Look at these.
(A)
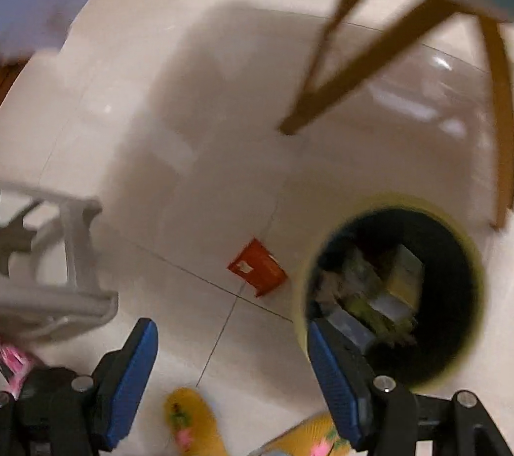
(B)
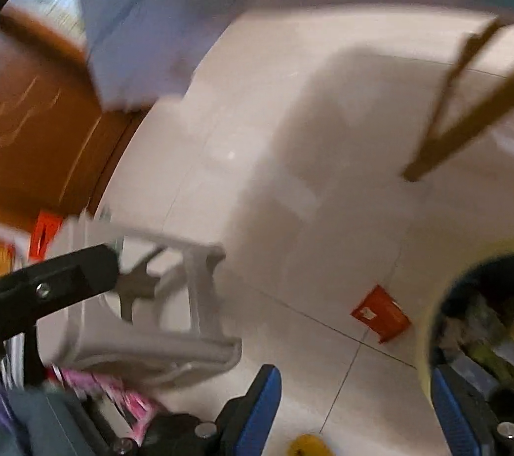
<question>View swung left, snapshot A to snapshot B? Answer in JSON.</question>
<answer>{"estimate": "yes"}</answer>
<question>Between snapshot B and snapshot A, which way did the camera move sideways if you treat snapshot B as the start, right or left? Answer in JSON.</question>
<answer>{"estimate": "right"}</answer>
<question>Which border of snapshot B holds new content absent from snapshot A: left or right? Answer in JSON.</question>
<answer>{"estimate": "left"}</answer>
